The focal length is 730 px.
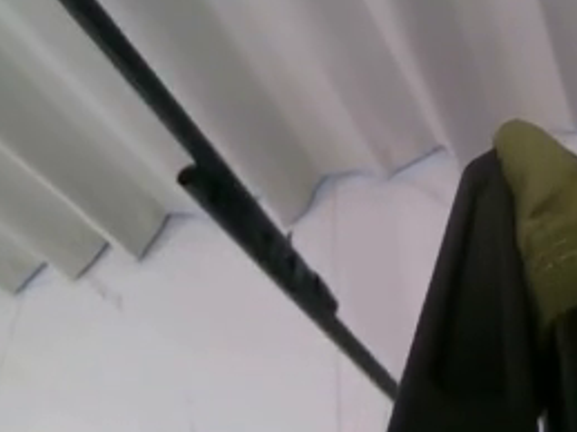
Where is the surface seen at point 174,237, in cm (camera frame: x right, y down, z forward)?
(-24.5, 4.8, 177.0)

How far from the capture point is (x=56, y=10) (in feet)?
4.268

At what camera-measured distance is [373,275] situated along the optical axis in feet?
4.773

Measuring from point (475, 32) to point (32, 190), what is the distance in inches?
38.54

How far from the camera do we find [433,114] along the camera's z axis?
1.376 meters

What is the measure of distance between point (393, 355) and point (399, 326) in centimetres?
5.7

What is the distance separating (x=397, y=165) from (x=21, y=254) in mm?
890

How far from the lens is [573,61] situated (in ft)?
4.261

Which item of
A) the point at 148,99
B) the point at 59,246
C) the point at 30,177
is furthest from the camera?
the point at 59,246

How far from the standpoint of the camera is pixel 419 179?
60.57 inches

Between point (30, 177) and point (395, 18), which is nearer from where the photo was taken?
point (395, 18)

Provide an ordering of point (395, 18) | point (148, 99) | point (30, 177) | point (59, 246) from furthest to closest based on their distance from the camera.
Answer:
point (59, 246)
point (30, 177)
point (395, 18)
point (148, 99)

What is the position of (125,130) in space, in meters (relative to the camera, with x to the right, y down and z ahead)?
(-0.303, -0.169, 1.512)

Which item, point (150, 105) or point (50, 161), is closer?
point (150, 105)

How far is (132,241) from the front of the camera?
1740 millimetres

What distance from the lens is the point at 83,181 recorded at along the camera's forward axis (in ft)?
5.350

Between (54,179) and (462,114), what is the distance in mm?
830

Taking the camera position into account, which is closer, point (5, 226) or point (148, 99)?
point (148, 99)

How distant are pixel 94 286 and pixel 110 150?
364 millimetres

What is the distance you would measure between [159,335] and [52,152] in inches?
16.91

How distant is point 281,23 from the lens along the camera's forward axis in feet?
4.244

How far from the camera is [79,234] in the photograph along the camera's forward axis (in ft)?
5.778

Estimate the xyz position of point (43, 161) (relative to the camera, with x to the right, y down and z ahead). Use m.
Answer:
(-0.465, -0.110, 1.562)
